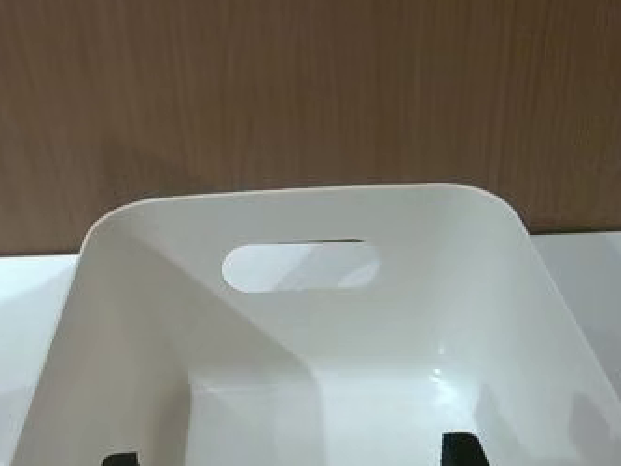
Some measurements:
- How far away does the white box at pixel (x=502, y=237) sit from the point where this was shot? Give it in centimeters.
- The white box at pixel (x=502, y=237) lies at roughly 33.4 centimeters from the camera.
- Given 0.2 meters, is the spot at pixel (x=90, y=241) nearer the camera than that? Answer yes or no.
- no
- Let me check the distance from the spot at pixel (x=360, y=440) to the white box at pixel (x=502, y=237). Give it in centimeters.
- Measured point to point, the spot at pixel (x=360, y=440) and the white box at pixel (x=502, y=237) are 12.4 centimeters apart.
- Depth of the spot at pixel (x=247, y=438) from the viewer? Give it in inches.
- Along the camera's viewing axis, the spot at pixel (x=247, y=438) is 14.7 inches out.
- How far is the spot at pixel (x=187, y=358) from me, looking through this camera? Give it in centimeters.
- The z-distance from the camera to the spot at pixel (x=187, y=358) is 39.3 centimeters.
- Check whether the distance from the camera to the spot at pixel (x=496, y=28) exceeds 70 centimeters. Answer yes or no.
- no
